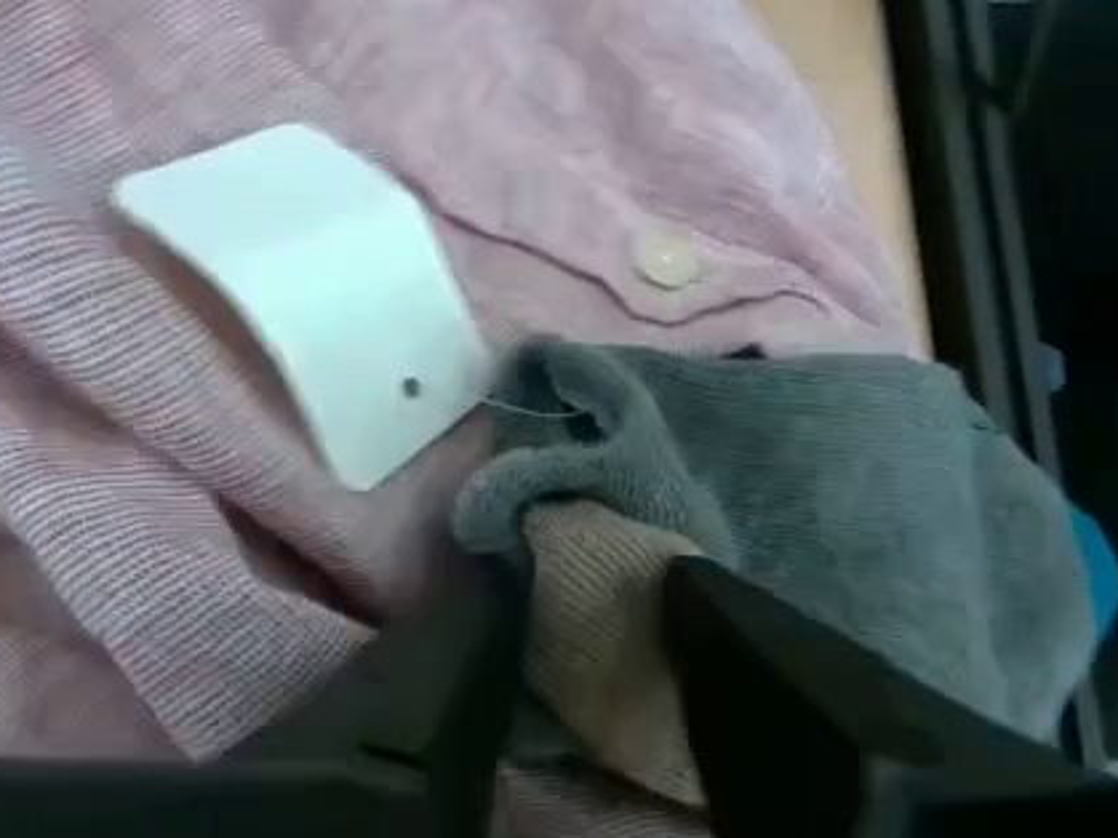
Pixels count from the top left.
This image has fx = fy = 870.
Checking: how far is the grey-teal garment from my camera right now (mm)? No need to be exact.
125

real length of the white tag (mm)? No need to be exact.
50

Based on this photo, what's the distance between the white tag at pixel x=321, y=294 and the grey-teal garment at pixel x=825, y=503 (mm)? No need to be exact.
77

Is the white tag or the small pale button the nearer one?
white tag

